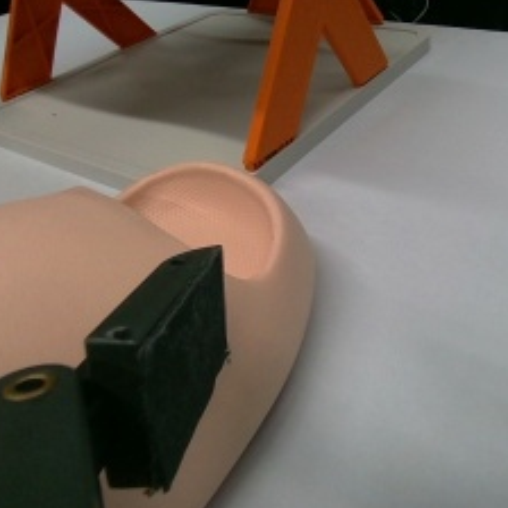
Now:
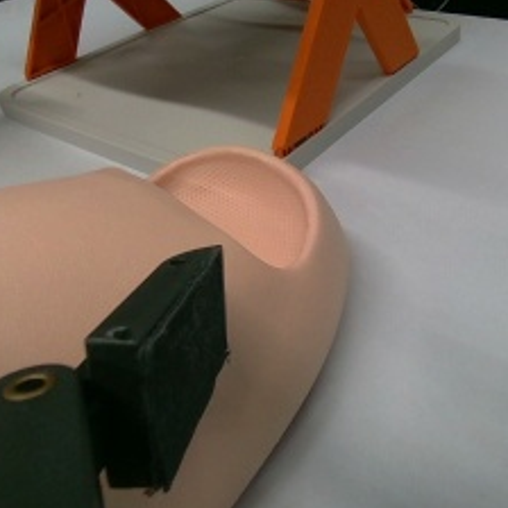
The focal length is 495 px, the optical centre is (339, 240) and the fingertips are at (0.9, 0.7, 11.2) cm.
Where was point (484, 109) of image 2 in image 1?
[452, 118]
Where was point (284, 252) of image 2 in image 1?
[249, 264]
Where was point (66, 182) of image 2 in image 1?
[33, 202]
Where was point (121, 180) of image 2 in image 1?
[88, 199]
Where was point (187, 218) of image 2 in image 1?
[153, 235]
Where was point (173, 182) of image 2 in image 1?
[142, 200]
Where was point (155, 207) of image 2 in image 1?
[121, 225]
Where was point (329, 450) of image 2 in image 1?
[301, 453]
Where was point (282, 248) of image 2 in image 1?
[247, 260]
